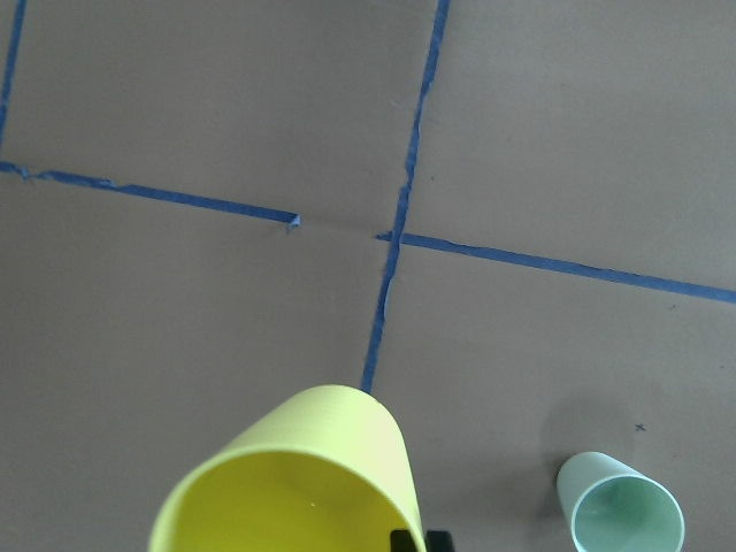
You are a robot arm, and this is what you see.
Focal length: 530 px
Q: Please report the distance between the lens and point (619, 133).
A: 45.6 cm
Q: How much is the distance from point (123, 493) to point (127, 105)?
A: 36.1 cm
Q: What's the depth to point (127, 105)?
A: 49.6 cm
